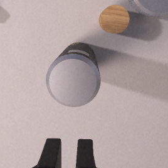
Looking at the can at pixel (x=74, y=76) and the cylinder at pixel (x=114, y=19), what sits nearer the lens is the can.
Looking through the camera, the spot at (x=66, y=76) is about 18.5 cm away.
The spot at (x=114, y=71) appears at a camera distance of 32.0 cm.
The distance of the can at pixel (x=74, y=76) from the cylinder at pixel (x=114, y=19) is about 11.3 cm.
